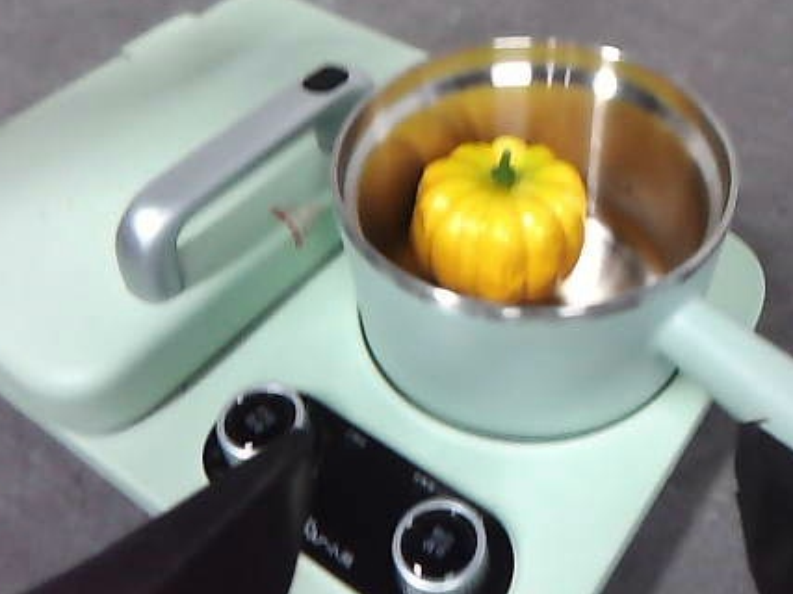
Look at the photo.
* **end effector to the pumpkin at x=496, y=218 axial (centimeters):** 23.0
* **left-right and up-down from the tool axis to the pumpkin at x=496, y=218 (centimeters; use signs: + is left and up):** [1.0, -4.1]
